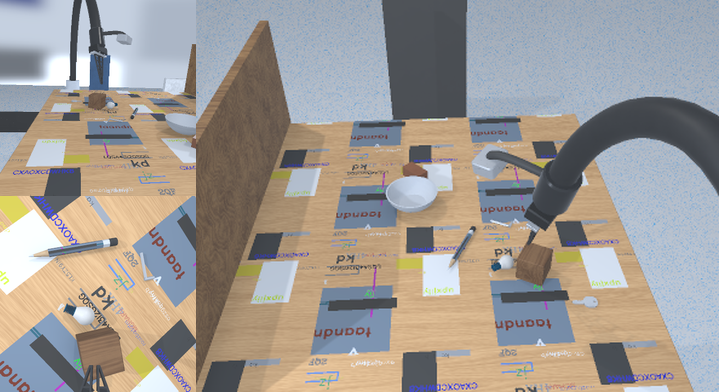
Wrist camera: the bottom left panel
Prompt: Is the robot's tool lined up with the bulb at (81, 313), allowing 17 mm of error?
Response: no

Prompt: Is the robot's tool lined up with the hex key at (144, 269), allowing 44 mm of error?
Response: no

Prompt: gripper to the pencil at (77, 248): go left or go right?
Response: left

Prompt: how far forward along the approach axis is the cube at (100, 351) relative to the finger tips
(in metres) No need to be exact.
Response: roughly 0.04 m

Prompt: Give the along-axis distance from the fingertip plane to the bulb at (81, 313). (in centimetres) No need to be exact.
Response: roughly 7 cm

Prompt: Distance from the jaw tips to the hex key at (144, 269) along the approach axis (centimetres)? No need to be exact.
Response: roughly 13 cm

